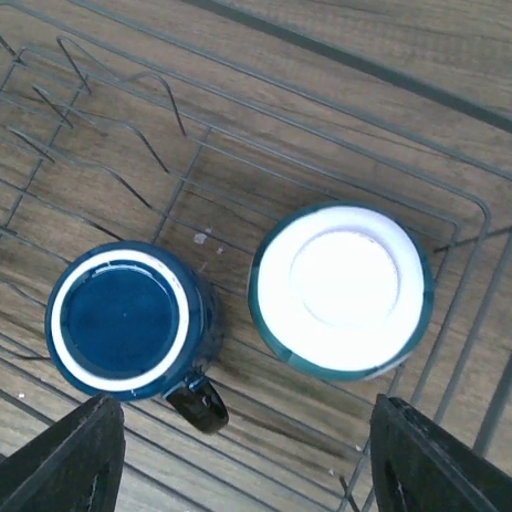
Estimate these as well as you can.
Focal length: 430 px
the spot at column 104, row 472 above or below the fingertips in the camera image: below
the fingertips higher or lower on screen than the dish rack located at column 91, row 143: lower
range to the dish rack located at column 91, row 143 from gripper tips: 306 mm
